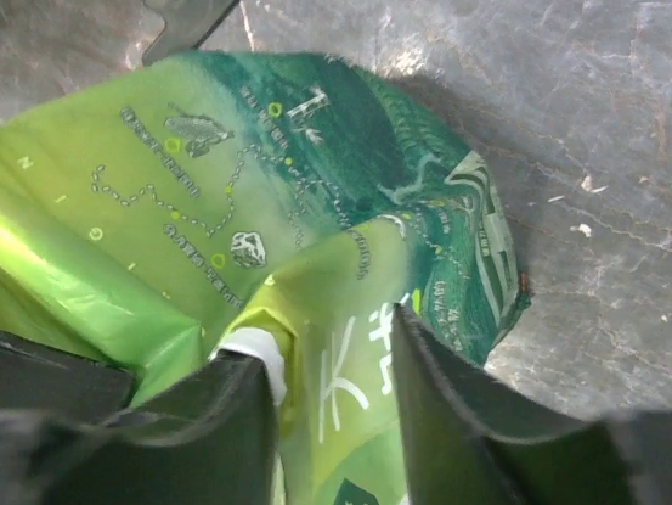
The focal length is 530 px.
Input: Has point (536, 71) got more than 10 centimeters of space between it and the camera? Answer in JSON.
Output: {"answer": true}
Input: Say how far point (72, 214) is from point (532, 181). Give it in centimetres. Answer in JSON.
Output: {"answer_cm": 23.2}
Input: please estimate depth for point (337, 7)
Give it in centimetres. Answer in JSON.
Output: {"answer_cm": 30.6}
Input: how far is it point (553, 243) to point (536, 71)
Give it in centimetres. Answer in JSON.
Output: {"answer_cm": 9.5}
Input: What's the distance from my viewpoint to point (579, 226) in centimetres? Answer in JSON.
Output: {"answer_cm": 28.6}
Input: Say which is more distant from the camera: point (553, 243) or point (72, 214). Answer in JSON.
Output: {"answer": "point (553, 243)"}
Input: Can you estimate how far point (446, 15) is from point (579, 226) in centimetres? Answer in JSON.
Output: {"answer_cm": 13.7}
Input: the depth at point (446, 15) in centimetres? Answer in JSON.
Output: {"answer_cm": 28.4}
